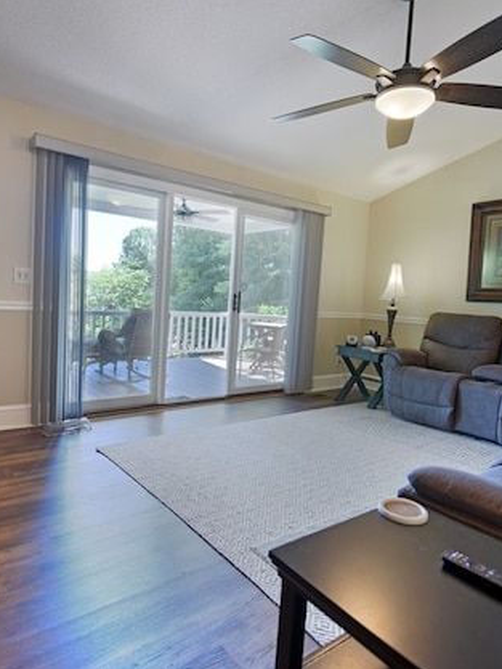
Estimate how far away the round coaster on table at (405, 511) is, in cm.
115.2
